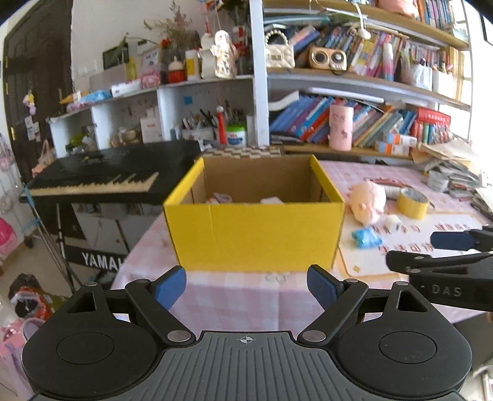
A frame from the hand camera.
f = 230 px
How wide does the yellow box at [243, 236] measure? Give it in centimeters. Round it.
23 centimeters
Compute the depth of the yellow tape roll at [413, 204] in camera coordinates. Give it in centimeters. Round it.
43 centimeters
which of the pink plush pig at [367, 198] and the yellow box at [243, 236] does the camera see from farther away
the pink plush pig
